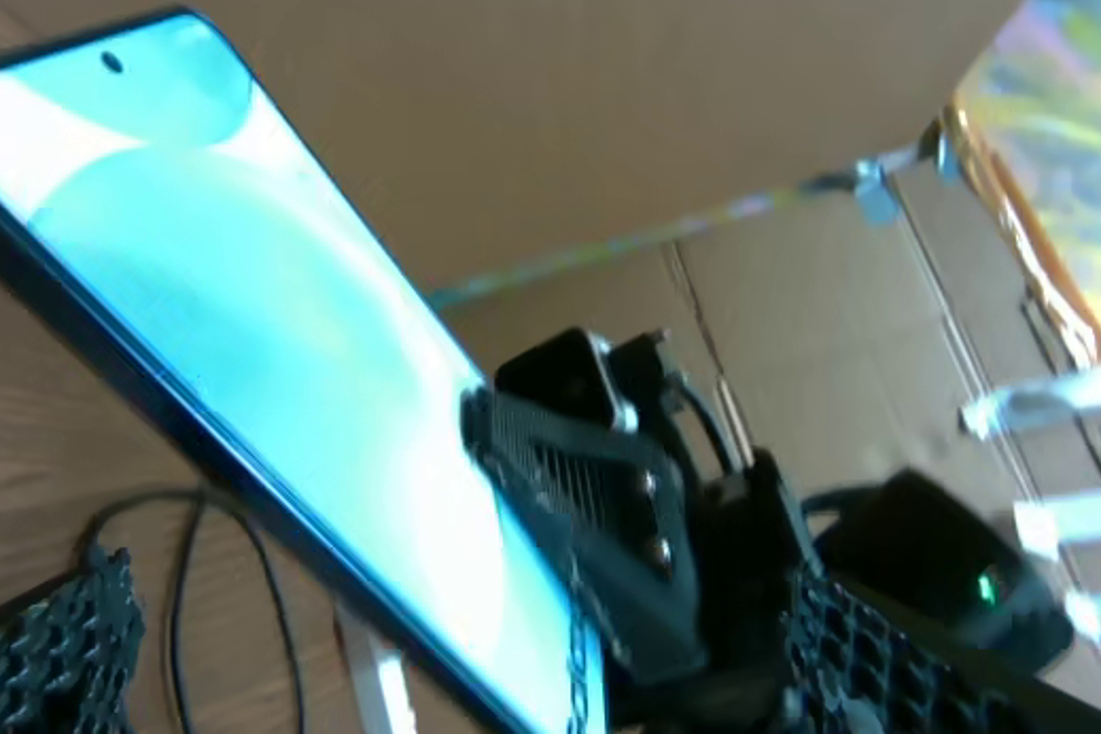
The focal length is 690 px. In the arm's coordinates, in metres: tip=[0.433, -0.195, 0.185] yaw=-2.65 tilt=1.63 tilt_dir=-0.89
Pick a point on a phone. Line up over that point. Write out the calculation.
Phone: at (215, 331)
Spot straight below the gripper: (389, 619)
Offset right in the image ≈ -0.045 m
Offset up in the image ≈ 0.006 m
Image right, in the arm's axes = (cos(yaw), sin(yaw)) = (cos(-2.65), sin(-2.65)) = (-0.882, -0.472)
Image up, in the arm's axes = (-sin(yaw), cos(yaw)) = (0.472, -0.882)
Move = offset right · image right + offset up · image up = -0.045 · (-0.882, -0.472) + 0.006 · (0.472, -0.882) = (0.043, 0.016) m
Target = tip + move = (0.433, -0.195) + (0.043, 0.016) = (0.476, -0.179) m
Length of the move = √(0.043² + 0.016²) = 0.046 m
Lined up already (within 0.02 m)? 0.046 ≥ 0.02, so no
